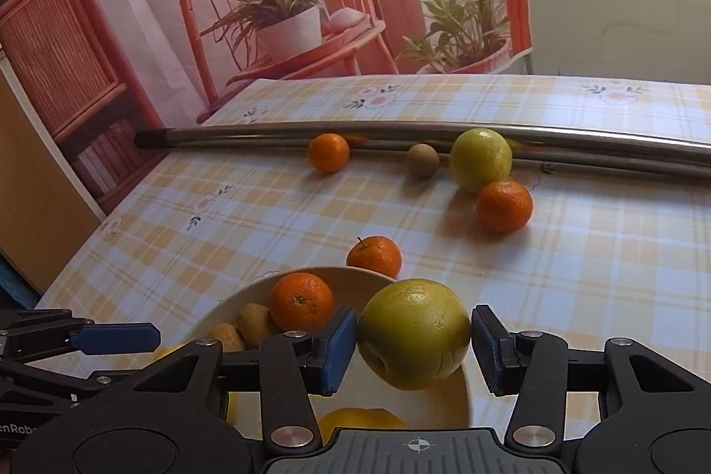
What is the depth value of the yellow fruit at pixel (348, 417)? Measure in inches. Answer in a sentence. From where the picture was taken, the yellow fruit at pixel (348, 417) is about 5.7 inches away.
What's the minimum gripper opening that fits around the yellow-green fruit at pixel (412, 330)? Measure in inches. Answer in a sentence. The width of the yellow-green fruit at pixel (412, 330) is 1.5 inches.
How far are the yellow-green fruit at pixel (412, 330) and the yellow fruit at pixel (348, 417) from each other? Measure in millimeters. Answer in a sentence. The actual distance between the yellow-green fruit at pixel (412, 330) and the yellow fruit at pixel (348, 417) is close to 50 millimeters.
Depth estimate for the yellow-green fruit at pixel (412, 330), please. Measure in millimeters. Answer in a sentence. In camera coordinates, the yellow-green fruit at pixel (412, 330) has a depth of 129 millimeters.
